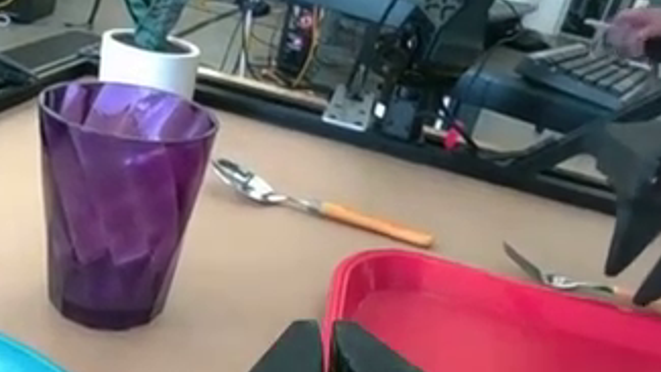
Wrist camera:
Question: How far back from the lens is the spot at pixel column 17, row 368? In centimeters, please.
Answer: 26.4 centimeters

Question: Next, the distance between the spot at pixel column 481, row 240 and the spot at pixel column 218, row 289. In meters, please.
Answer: 0.278 meters

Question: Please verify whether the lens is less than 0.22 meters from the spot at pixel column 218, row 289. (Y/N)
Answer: N

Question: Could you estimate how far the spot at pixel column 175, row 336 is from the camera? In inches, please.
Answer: 14.4 inches

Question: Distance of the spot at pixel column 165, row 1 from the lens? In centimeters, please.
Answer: 62.9 centimeters

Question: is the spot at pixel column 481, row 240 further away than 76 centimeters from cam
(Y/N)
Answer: N

